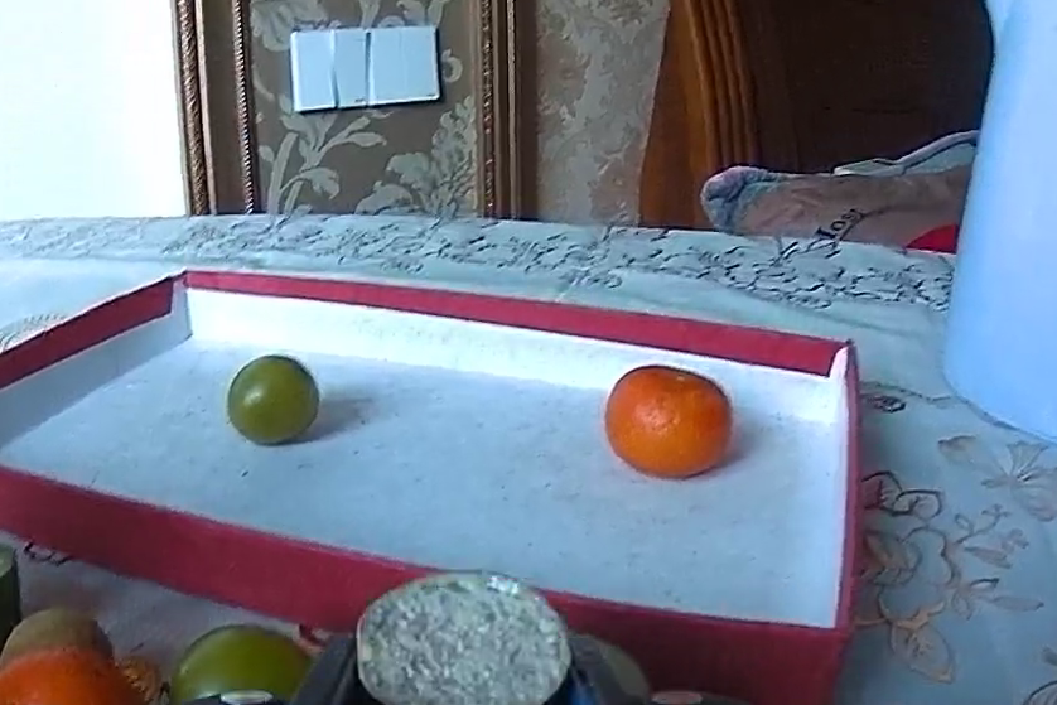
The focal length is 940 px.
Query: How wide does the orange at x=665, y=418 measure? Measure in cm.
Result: 4.3
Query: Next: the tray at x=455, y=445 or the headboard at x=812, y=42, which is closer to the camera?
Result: tray
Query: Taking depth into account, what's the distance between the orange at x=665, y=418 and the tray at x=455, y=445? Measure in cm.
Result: 8.0
